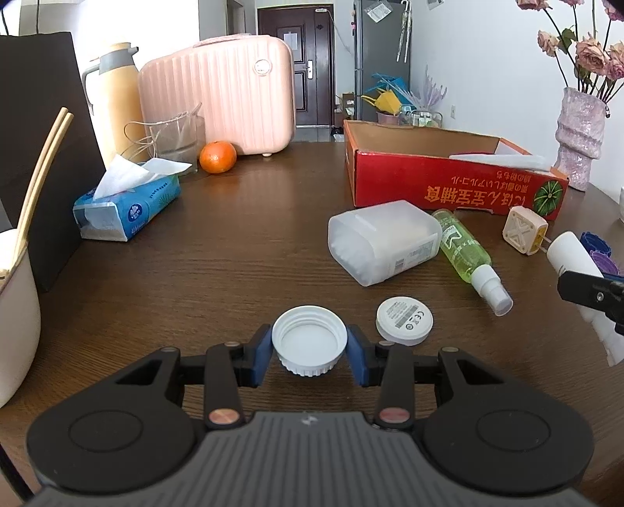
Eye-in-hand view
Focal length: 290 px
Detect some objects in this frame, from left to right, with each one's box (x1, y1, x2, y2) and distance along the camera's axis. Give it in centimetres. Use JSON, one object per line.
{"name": "blue tissue pack", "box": [73, 175, 181, 241], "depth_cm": 28.3}
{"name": "beige thermos jug", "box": [82, 43, 149, 168], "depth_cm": 45.0}
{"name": "pink suitcase", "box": [138, 34, 295, 156], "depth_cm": 44.0}
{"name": "clear glass cup", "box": [149, 112, 198, 176], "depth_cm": 45.4}
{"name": "orange fruit", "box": [199, 141, 237, 174], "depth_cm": 44.9}
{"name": "translucent plastic container", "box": [328, 200, 442, 287], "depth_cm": 21.6}
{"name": "red cardboard box", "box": [344, 121, 568, 220], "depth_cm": 30.9}
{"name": "green spray bottle", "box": [433, 209, 513, 316], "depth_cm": 21.5}

